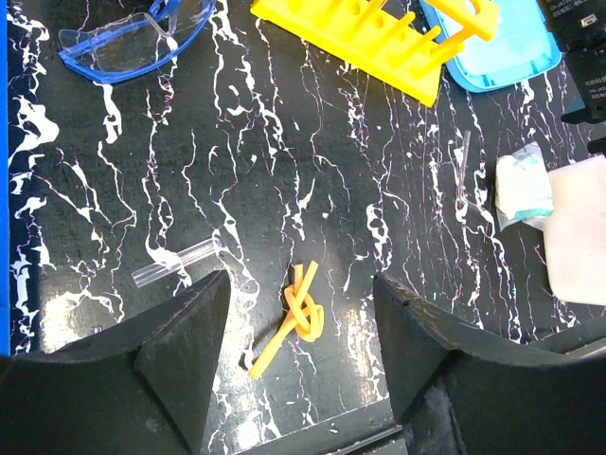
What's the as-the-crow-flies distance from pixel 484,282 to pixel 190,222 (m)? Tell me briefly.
Measured in 3D, the distance from pixel 484,282 to pixel 190,222 is 0.358 meters.
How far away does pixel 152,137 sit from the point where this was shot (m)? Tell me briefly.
From where the picture was taken, pixel 152,137 is about 0.316 meters away.
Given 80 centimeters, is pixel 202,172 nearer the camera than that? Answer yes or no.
yes
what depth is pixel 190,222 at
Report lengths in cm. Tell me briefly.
The depth of pixel 190,222 is 32.1 centimeters.
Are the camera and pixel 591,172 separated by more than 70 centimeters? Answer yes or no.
no
